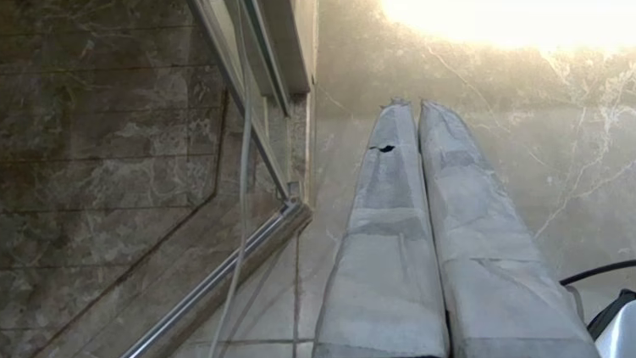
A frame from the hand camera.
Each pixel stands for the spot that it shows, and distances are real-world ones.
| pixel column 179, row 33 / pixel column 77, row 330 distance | 43.5 cm |
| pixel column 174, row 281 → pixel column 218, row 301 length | 5.7 cm |
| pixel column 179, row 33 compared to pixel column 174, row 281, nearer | pixel column 174, row 281 |
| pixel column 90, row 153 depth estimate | 76.1 cm |
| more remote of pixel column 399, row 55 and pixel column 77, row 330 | pixel column 399, row 55 |
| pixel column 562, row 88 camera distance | 79.4 cm |
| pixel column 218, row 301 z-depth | 67.8 cm |
